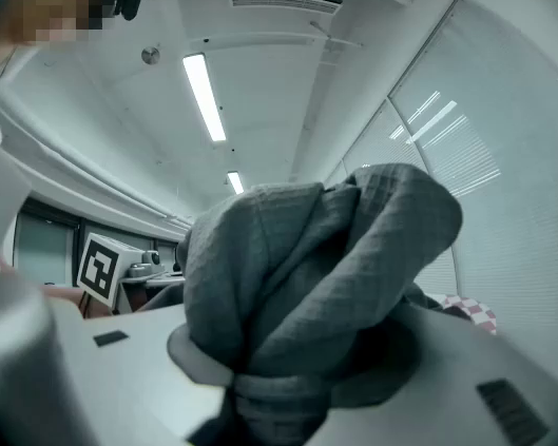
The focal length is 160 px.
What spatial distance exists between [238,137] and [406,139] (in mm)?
2652

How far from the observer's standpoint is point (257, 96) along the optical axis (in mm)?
1897

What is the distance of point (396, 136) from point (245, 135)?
2.46 m

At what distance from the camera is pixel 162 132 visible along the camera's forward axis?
80.41 inches

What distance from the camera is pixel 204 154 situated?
2851 mm

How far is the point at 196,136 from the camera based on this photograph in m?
2.35

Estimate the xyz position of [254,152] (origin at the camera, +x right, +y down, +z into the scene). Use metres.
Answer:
(-0.532, -1.510, 3.202)

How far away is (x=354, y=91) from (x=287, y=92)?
3.178 feet

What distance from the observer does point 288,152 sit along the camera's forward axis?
336.0cm

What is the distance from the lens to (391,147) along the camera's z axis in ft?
3.81

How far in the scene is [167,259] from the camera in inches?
128.44

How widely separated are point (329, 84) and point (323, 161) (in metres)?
1.30

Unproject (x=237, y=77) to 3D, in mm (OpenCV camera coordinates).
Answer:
(-556, -1852, 1551)

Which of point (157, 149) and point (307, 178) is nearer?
point (157, 149)

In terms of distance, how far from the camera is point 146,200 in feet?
5.67

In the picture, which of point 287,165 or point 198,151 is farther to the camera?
point 287,165

